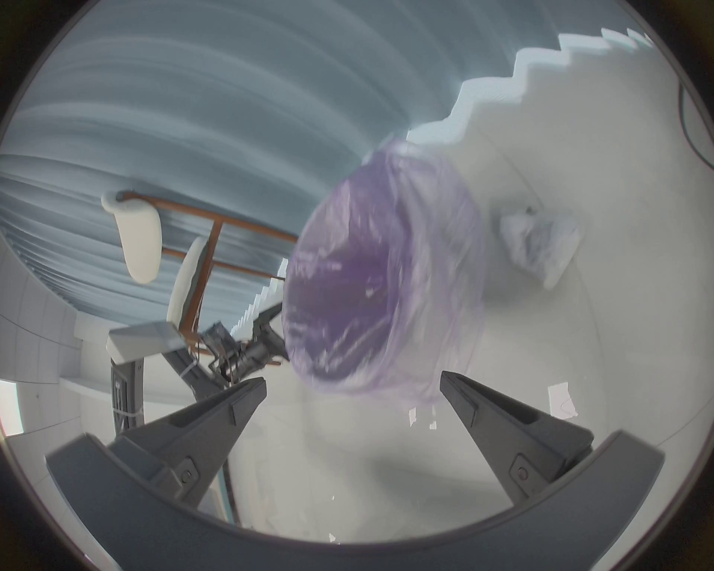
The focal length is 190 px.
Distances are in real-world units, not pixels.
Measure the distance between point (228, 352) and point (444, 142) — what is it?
2.138ft

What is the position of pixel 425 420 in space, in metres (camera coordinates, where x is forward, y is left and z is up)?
(0.299, -0.127, -0.248)

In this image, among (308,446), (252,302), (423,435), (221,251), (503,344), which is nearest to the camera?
(503,344)

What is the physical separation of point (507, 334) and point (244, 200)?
735 mm

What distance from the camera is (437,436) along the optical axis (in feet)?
0.888

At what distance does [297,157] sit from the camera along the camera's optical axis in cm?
45.2

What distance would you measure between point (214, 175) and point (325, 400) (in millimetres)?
765

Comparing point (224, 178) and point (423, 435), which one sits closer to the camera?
point (423, 435)

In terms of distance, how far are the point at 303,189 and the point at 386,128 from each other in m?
0.315

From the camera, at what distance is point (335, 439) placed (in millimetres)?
455

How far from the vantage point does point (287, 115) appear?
38.5cm

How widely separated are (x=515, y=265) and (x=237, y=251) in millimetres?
985

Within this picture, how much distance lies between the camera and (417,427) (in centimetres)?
30.4

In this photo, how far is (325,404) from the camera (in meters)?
0.527

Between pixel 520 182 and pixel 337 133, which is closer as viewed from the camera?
pixel 520 182

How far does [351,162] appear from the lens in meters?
0.537

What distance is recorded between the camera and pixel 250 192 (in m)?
0.531

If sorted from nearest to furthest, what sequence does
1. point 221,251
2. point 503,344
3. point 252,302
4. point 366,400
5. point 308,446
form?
point 503,344
point 366,400
point 308,446
point 221,251
point 252,302

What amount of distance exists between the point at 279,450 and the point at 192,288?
2.672ft

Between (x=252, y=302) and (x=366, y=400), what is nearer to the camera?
(x=366, y=400)

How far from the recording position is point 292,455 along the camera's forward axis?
23.53 inches

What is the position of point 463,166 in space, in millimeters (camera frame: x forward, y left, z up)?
(336, -228, 253)

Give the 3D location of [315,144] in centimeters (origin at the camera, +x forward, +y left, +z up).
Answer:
(46.0, 11.5, 39.6)
